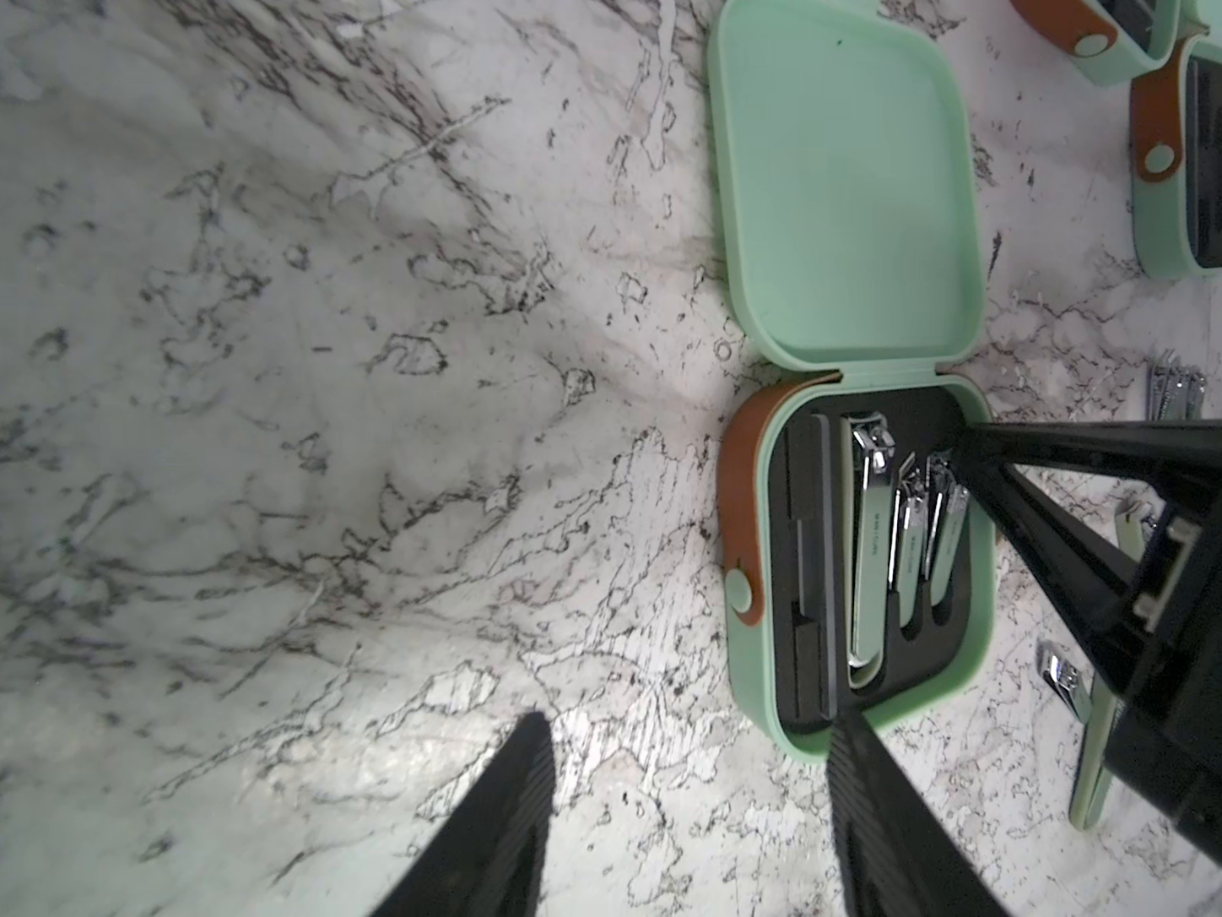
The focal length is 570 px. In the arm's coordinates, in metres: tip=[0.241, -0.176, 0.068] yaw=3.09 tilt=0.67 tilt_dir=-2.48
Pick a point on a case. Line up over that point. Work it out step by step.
Case: at (840, 112)
Where the gripper would land: (561, 619)
Error right in the picture ≈ 0.094 m
Error up in the picture ≈ 0.139 m
Picture right, in the arm's axes = (cos(yaw), sin(yaw)) = (cos(3.09), sin(3.09)) = (-0.999, 0.052)
Picture up, in the arm's axes = (-sin(yaw), cos(yaw)) = (-0.052, -0.999)
Move = error right · picture right + error up · picture up = 0.094 · (-0.999, 0.052) + 0.139 · (-0.052, -0.999) = (-0.101, -0.134) m
New position = tip + move = (0.241, -0.176) + (-0.101, -0.134) = (0.140, -0.310) m
Length of the move = √((-0.101)² + (-0.134)²) = 0.168 m
Lined up to begin with (within 0.02 m)? 0.168 ≥ 0.02, so no
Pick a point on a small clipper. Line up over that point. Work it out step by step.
Small clipper: at (868, 510)
Where the gripper would land: (561, 619)
Error right in the picture ≈ 0.094 m
Error up in the picture ≈ 0.020 m
Picture right, in the arm's axes = (cos(yaw), sin(yaw)) = (cos(3.09), sin(3.09)) = (-0.999, 0.052)
Picture up, in the arm's axes = (-sin(yaw), cos(yaw)) = (-0.052, -0.999)
Move = error right · picture right + error up · picture up = 0.094 · (-0.999, 0.052) + 0.020 · (-0.052, -0.999) = (-0.095, -0.015) m
New position = tip + move = (0.241, -0.176) + (-0.095, -0.015) = (0.146, -0.191) m
Length of the move = √((-0.095)² + (-0.015)²) = 0.096 m
Lined up to begin with (within 0.02 m)? 0.096 ≥ 0.02, so no
